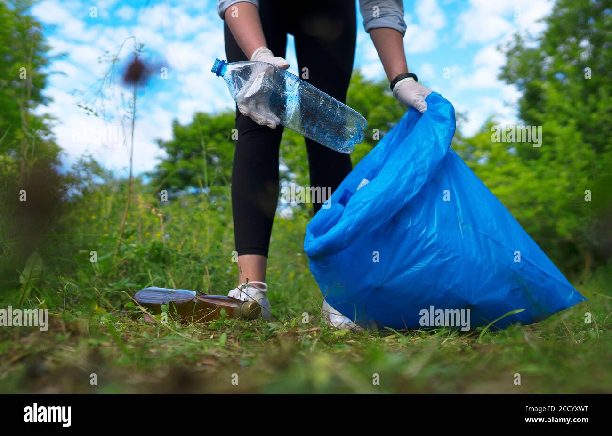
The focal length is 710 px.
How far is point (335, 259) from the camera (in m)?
1.329
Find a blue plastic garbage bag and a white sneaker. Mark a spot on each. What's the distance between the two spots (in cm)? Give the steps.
Blue plastic garbage bag: at (426, 239), depth ≈ 132.9 cm
White sneaker: at (253, 295), depth ≈ 145.6 cm
Gap across the image ≈ 35.6 cm
Depth gap = 145.6 - 132.9 = 12.7 cm
Distance = √(gap across the image² + depth gap²) = √(35.6² + 12.7²) = 37.8 cm
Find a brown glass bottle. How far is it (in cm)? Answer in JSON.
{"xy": [195, 304], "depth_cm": 144.6}
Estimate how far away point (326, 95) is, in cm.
157.4
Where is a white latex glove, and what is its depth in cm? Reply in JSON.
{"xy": [257, 89], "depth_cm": 139.6}
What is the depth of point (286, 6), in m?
1.563
